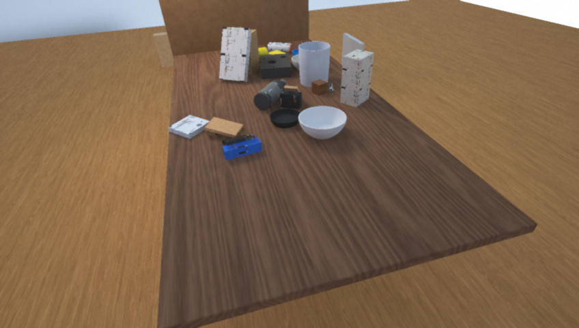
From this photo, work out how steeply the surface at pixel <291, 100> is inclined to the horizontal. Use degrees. 90°
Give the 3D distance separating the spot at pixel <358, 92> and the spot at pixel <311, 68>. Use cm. 25.7 centimetres
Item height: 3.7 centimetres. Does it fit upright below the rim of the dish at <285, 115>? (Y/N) N
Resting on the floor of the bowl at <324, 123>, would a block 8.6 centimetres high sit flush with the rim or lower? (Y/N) N
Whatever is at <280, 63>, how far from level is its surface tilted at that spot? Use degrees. 0°
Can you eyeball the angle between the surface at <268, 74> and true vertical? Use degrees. 0°
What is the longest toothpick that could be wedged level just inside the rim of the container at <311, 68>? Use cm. 12.7 centimetres
